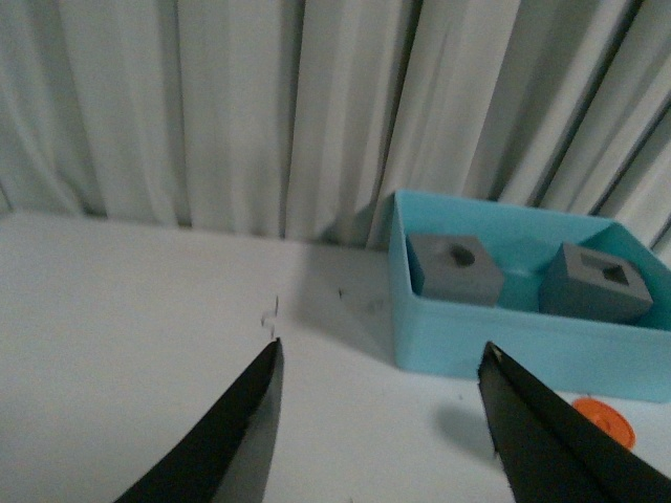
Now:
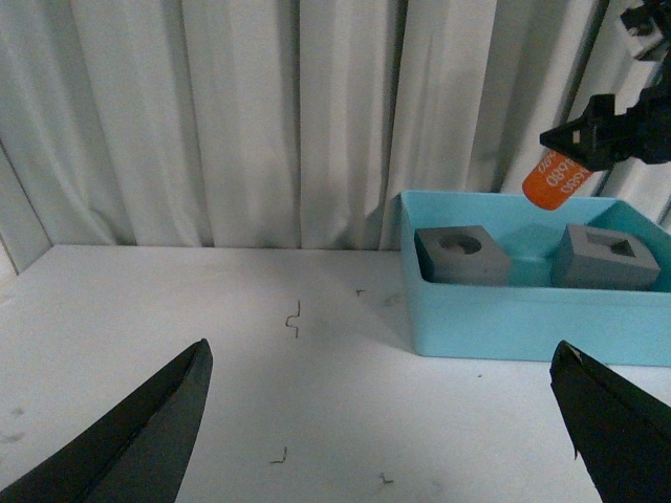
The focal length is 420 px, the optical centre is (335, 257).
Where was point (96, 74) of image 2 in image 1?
[71, 26]
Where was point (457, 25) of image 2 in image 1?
[476, 20]
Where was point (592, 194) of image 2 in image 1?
[591, 212]
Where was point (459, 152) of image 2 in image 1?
[461, 156]
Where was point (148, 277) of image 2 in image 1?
[116, 256]
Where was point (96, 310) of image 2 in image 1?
[55, 289]
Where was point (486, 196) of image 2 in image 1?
[483, 205]
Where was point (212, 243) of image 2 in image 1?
[189, 222]
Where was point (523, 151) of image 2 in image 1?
[527, 162]
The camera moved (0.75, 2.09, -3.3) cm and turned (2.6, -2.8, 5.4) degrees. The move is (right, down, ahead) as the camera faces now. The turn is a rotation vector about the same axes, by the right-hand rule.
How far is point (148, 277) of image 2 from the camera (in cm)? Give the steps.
Same point in image 1: (116, 256)
Lens distortion: small
Corrected for the turn = (116, 256) rotated by (-2.6, 2.8, -5.4) degrees = (143, 294)
Shift in y = 294 - 277 = 17 px
Pixels from centre = 294 - 257 = 37 px
Depth = (focal length · move down - pixels from centre · move ahead) / shift = (420 · 2.09 - 37 · (-3.3)) / 17 = (877.8 - (-122.1)) / 17 = 999.9 / 17 = 58.8 cm
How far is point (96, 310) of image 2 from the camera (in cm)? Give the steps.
Same point in image 1: (55, 289)
Lens distortion: small
Corrected for the turn = (55, 289) rotated by (-2.6, 2.8, -5.4) degrees = (87, 332)
Shift in y = 332 - 310 = 22 px
Pixels from centre = 332 - 257 = 75 px
Depth = (focal length · move down - pixels from centre · move ahead) / shift = (420 · 2.09 - 75 · (-3.3)) / 22 = (877.8 - (-247.5)) / 22 = 1125.3 / 22 = 51.1 cm
